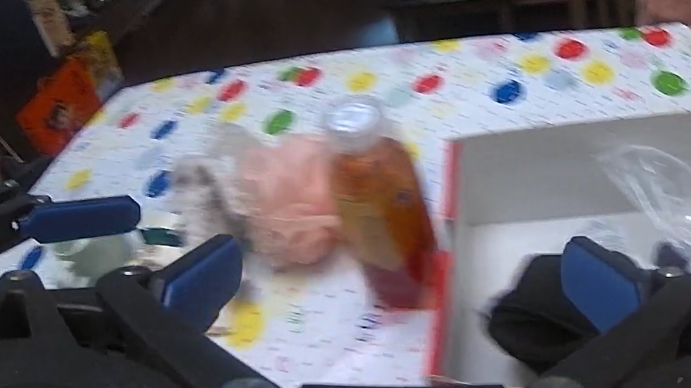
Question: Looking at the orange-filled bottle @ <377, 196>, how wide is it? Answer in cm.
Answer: I'd put it at 6.0 centimetres.

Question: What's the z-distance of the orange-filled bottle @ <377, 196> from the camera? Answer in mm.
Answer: I'd estimate 342 millimetres.

